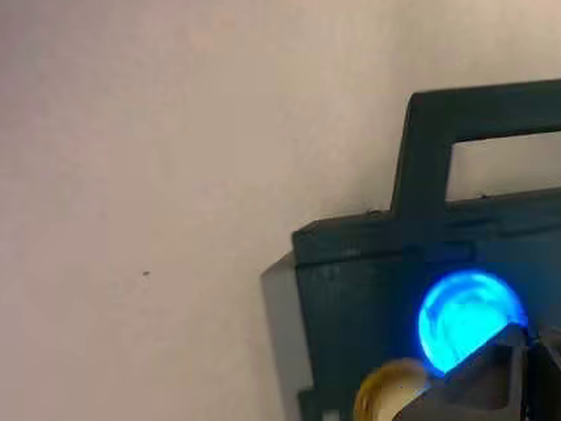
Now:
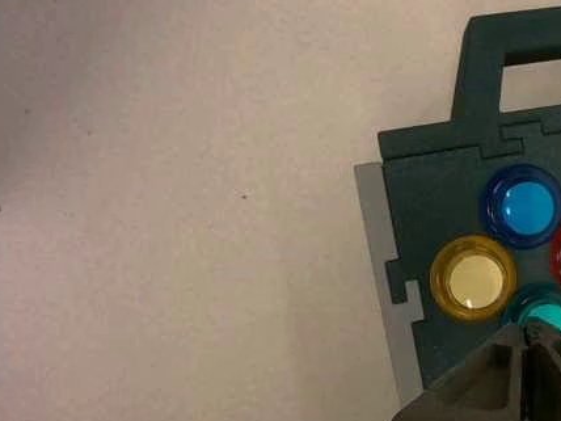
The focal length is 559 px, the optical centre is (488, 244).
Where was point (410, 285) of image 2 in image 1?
[329, 420]
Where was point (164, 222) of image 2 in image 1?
[44, 302]
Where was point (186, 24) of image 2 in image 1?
[78, 66]
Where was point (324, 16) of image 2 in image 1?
[250, 62]
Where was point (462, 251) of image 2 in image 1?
[394, 378]
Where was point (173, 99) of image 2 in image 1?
[60, 155]
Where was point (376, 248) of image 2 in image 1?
[287, 376]
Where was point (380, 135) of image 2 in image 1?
[296, 237]
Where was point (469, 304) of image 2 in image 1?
out of view
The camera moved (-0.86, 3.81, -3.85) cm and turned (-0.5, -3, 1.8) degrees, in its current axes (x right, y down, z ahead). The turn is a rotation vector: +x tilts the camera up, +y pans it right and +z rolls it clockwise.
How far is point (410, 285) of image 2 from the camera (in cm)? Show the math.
Match in image 1: (329, 420)
Lens distortion: small
Corrected for the turn = (329, 420) rotated by (0.5, 3, -1.8) degrees = (366, 417)
Disparity in y = 417 − 285 = 132 px
Pixels from centre = 417 − 244 = 173 px
Depth = (focal length × move down − pixels from centre × move ahead) ÷ disparity = (559 × 3.81 − 173 × (-3.85)) ÷ 132 = (2129.79 − (-666.05)) ÷ 132 = 2795.84 ÷ 132 = 21.2 cm
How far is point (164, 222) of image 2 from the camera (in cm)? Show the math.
Match in image 1: (44, 302)
Lens distortion: small
Corrected for the turn = (44, 302) rotated by (0.5, 3, -1.8) degrees = (92, 308)
Disparity in y = 308 − 222 = 86 px
Pixels from centre = 308 − 244 = 64 px
Depth = (focal length × move down − pixels from centre × move ahead) ÷ disparity = (559 × 3.81 − 64 × (-3.85)) ÷ 86 = (2129.79 − (-246.4)) ÷ 86 = 2376.19 ÷ 86 = 27.6 cm
